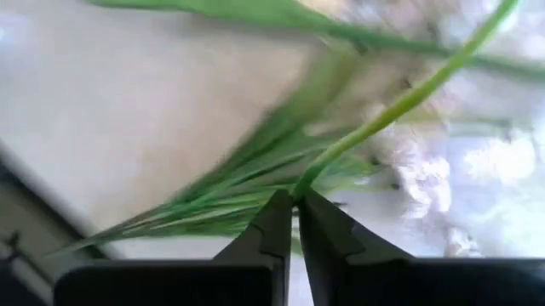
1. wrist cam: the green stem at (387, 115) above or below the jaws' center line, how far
up 30 millimeters
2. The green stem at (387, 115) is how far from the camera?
111 millimeters
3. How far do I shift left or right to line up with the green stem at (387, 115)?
right 36 millimeters
